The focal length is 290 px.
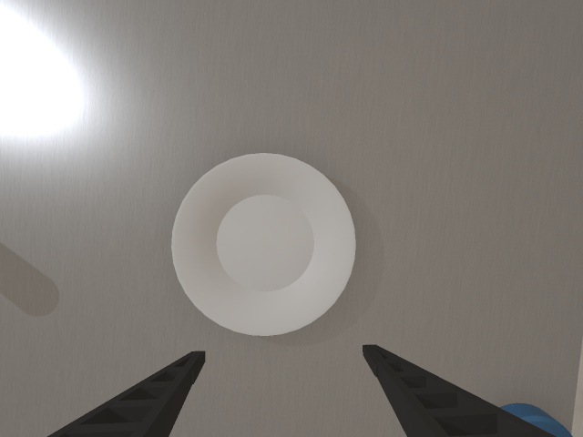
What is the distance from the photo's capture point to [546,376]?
28.0 cm

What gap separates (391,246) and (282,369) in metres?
0.151

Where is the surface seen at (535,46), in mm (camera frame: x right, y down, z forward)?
(222, -157, 268)

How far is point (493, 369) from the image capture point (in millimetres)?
278

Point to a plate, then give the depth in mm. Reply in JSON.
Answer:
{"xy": [263, 244], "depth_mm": 261}

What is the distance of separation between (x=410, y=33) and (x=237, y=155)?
0.189 metres

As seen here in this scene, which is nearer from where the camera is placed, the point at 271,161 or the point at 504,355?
the point at 271,161

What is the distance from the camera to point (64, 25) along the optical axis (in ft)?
0.823

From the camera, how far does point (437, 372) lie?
0.276m

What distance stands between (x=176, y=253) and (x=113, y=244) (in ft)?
0.210

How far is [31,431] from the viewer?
0.263 meters

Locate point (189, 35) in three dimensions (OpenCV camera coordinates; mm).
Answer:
(-89, -159, 255)

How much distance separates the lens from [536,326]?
278mm

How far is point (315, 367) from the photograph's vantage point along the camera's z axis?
0.271 meters

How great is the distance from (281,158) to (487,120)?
0.194 meters

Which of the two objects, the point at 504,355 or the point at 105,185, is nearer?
the point at 105,185

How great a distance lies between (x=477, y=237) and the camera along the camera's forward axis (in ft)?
0.893
